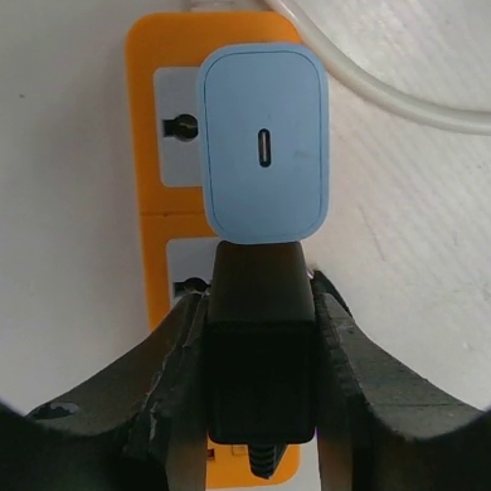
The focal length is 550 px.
**Swiping on a touchscreen showing this image from the light blue charger straight over to the orange socket strip, would the swipe go right or left? Return JSON.**
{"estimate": "left"}

**In the picture, if the orange socket strip slid a little to the left, would the sideways gap between the orange socket strip and the light blue charger widen? Return JSON.**
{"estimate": "yes"}

